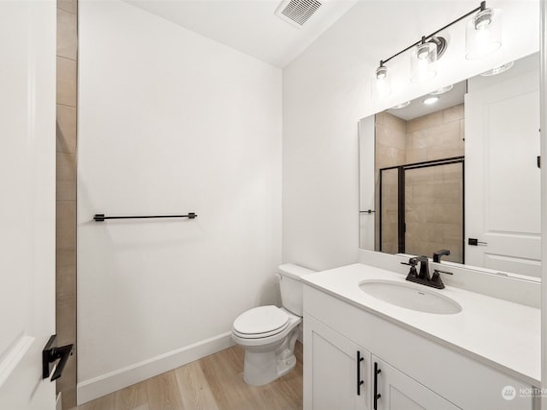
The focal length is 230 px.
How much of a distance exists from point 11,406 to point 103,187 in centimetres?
134

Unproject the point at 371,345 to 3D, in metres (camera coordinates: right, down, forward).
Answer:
(0.38, 0.55, 0.93)

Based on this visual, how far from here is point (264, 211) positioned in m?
2.18

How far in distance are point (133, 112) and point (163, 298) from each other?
131cm

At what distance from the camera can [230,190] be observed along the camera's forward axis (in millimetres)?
1971

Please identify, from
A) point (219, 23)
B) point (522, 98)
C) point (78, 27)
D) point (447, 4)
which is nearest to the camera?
point (522, 98)

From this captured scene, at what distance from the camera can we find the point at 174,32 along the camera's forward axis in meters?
1.72

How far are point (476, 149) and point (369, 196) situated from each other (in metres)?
0.57

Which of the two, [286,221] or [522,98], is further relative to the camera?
[286,221]

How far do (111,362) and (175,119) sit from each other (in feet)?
5.59

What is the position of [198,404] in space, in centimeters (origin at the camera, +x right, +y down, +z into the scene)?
(-46, 121, 140)

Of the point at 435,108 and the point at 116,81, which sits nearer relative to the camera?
the point at 435,108

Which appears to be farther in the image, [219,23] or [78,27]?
[219,23]

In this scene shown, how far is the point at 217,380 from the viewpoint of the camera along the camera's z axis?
62.9 inches

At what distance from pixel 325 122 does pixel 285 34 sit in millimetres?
766

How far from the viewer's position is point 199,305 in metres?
1.82

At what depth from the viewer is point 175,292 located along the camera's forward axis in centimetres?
172

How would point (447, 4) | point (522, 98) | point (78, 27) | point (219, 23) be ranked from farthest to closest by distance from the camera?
point (219, 23)
point (78, 27)
point (447, 4)
point (522, 98)

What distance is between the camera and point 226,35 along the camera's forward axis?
184cm

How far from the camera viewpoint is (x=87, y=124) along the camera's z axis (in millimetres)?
1405

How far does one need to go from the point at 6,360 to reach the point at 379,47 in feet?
6.41

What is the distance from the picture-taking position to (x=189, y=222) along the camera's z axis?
5.85ft

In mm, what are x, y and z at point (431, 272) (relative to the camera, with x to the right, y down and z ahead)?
(794, 341, 1219)
